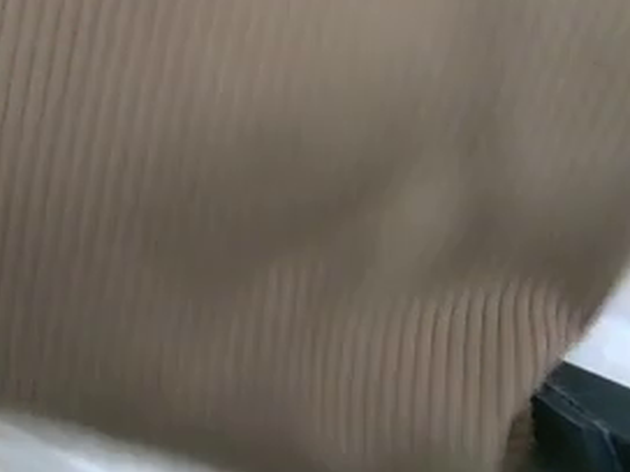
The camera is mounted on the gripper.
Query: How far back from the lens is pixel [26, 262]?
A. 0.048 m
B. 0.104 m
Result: B. 0.104 m
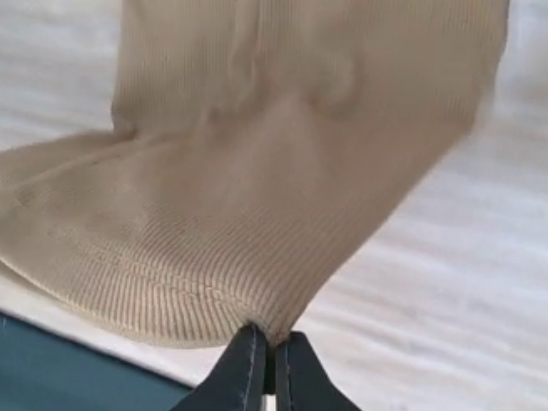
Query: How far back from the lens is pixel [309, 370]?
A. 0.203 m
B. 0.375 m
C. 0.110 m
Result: C. 0.110 m
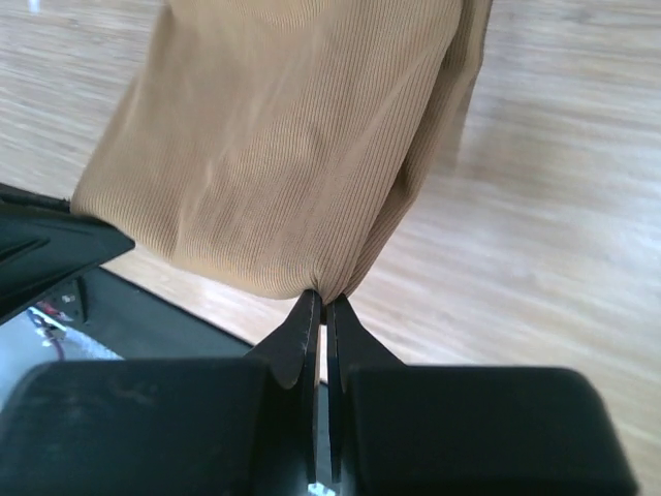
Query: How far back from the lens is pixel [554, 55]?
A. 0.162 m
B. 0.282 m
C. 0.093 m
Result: A. 0.162 m
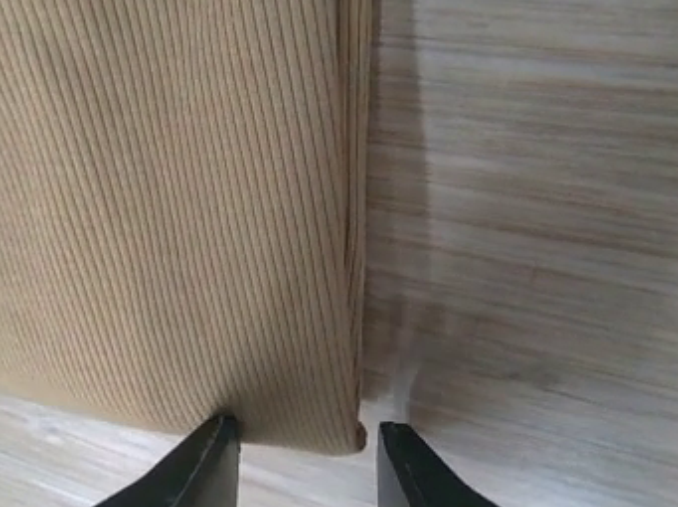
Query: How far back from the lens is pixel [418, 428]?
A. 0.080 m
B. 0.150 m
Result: B. 0.150 m
